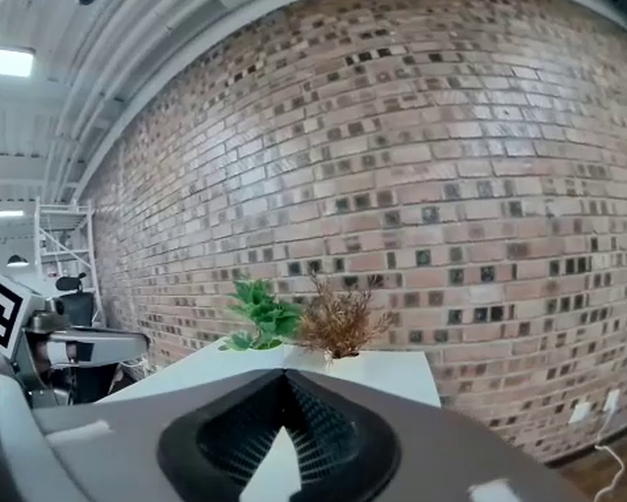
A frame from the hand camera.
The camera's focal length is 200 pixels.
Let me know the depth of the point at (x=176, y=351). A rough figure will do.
91 cm

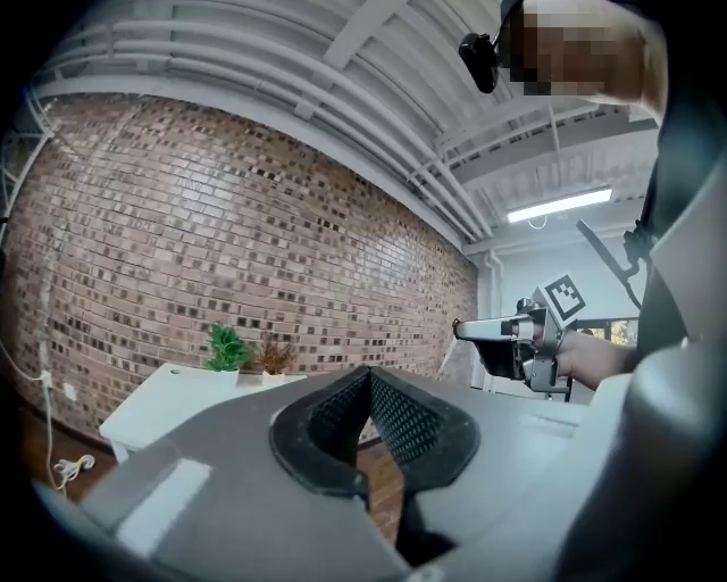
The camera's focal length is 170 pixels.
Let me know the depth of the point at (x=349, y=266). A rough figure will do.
123 cm

